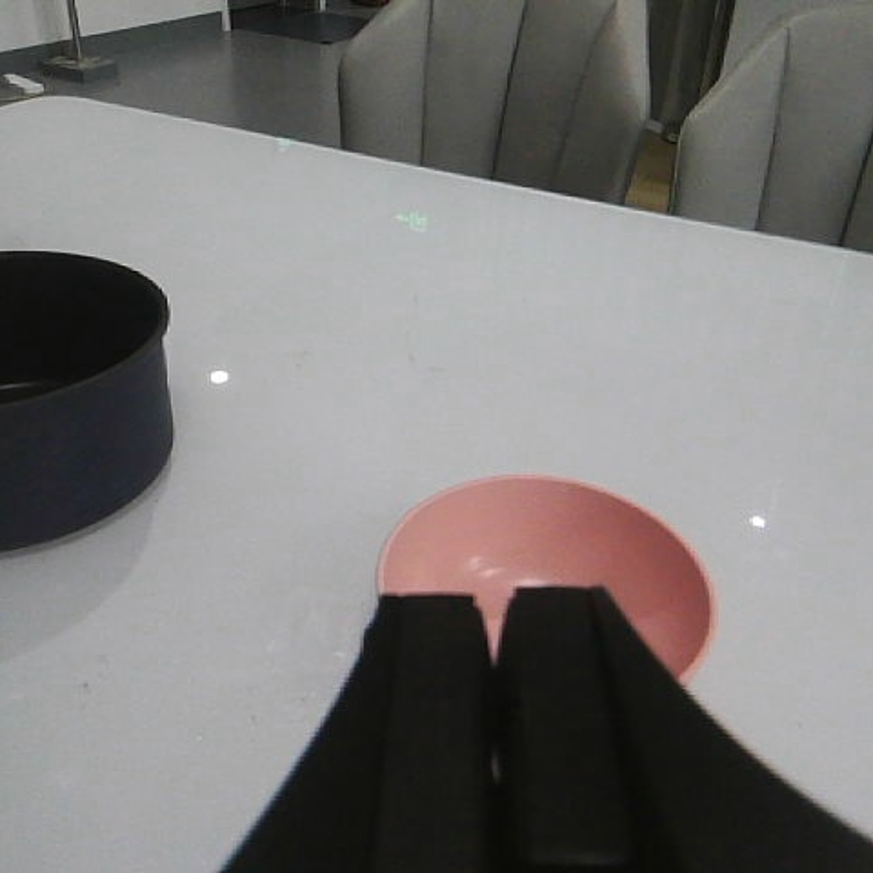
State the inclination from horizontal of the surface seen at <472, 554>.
~58°
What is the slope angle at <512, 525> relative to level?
~72°
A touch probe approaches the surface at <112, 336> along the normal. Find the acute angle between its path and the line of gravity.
~86°
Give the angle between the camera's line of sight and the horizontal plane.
~34°
